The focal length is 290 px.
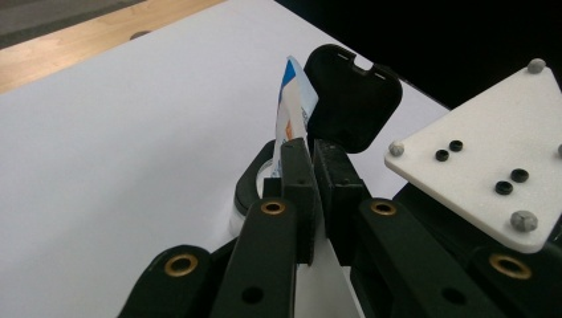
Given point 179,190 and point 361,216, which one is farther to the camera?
point 179,190

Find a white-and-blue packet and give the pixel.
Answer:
[292,110]

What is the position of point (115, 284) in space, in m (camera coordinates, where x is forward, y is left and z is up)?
(0.231, 0.134, -0.101)

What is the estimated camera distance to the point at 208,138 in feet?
1.079

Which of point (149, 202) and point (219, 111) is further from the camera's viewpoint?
point (219, 111)

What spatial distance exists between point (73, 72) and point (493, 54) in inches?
26.25

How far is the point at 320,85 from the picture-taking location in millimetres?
217

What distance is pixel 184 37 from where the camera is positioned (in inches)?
16.45

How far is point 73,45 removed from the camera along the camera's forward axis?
0.388 metres

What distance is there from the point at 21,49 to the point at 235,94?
0.278m

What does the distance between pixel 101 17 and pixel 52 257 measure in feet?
1.194

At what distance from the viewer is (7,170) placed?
26.2 cm

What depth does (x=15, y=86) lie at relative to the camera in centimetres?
33.4

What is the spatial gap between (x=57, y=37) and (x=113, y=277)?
1.145 ft

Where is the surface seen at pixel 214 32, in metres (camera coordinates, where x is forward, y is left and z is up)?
(0.439, 0.103, 0.194)

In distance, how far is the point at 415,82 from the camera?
0.596 metres

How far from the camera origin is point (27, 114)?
0.297 metres

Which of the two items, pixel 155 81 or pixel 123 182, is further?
pixel 155 81
